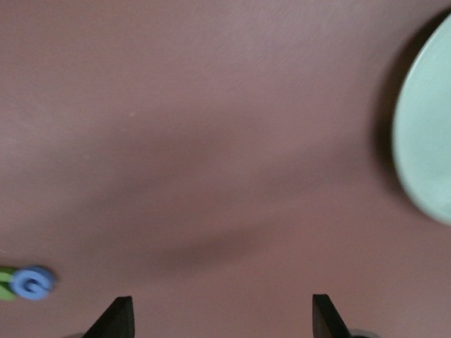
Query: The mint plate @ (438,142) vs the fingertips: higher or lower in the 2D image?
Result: Higher.
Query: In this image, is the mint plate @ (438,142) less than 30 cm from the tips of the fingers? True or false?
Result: True.
